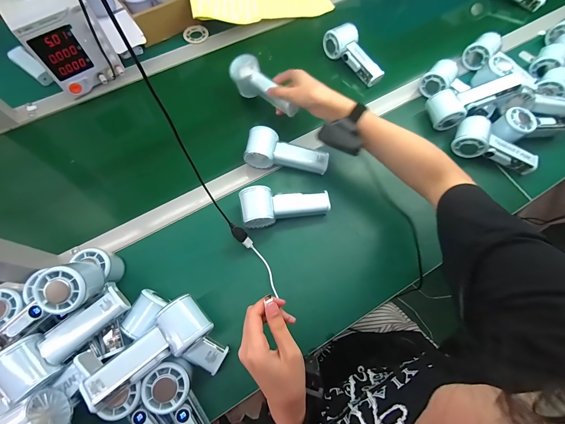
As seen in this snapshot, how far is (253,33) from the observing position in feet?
2.150

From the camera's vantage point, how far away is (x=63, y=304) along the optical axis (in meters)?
0.327

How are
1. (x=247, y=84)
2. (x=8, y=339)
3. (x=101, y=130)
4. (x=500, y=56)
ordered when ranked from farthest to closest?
(x=101, y=130)
(x=500, y=56)
(x=247, y=84)
(x=8, y=339)

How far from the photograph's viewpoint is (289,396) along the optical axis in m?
0.285

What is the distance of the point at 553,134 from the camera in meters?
0.580

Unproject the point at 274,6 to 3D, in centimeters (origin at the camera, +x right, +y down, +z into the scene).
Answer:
(-2.2, -50.6, 67.6)

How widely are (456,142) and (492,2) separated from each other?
23.03 inches

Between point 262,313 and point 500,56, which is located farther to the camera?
point 500,56

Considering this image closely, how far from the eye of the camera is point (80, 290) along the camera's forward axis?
329 mm

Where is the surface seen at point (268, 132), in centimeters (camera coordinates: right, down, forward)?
(-2.7, -14.6, 50.1)

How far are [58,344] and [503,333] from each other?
48.4 cm

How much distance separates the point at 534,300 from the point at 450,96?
0.464 m

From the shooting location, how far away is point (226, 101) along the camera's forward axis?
2.727 feet

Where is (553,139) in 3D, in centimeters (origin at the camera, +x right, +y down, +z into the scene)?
(55.9, -15.1, 58.5)

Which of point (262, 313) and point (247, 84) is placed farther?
point (247, 84)

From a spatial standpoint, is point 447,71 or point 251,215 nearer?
point 251,215

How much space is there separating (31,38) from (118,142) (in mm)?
304

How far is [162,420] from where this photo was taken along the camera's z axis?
1.147 ft

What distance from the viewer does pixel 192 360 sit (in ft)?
1.276

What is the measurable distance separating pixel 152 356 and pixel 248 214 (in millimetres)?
231

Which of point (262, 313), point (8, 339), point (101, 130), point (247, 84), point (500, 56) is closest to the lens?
point (262, 313)

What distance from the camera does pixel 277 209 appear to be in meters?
0.461

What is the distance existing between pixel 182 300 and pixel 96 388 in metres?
0.128
